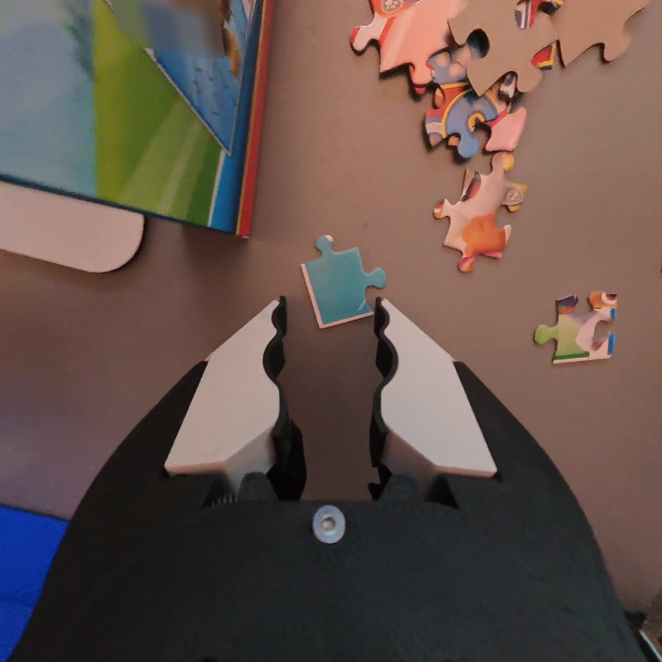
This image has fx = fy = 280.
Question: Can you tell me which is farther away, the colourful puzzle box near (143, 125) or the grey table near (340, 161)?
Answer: grey table

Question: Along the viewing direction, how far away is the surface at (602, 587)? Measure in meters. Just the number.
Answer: 0.045

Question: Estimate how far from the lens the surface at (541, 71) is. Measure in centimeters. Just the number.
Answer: 13.2

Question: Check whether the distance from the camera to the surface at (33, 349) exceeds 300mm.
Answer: no

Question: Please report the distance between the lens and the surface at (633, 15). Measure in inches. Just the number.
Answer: 4.9

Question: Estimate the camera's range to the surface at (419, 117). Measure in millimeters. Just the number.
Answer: 138

